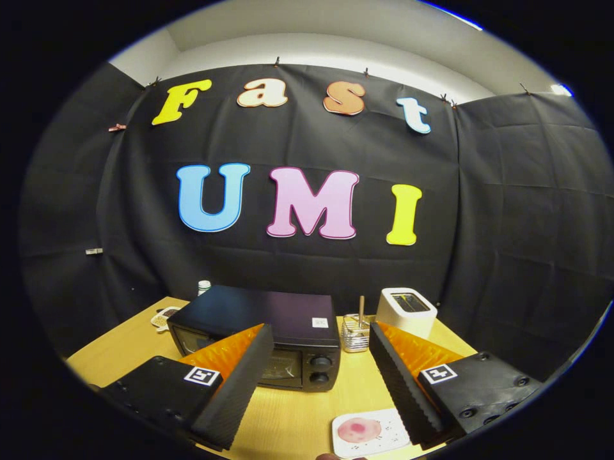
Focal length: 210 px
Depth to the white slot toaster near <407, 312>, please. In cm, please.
45.6 centimeters
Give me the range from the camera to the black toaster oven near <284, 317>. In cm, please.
37.9 centimeters
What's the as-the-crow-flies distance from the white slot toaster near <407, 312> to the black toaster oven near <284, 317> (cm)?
31.4 centimeters
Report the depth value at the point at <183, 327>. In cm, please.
30.2 centimeters
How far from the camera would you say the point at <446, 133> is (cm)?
89.6 centimeters
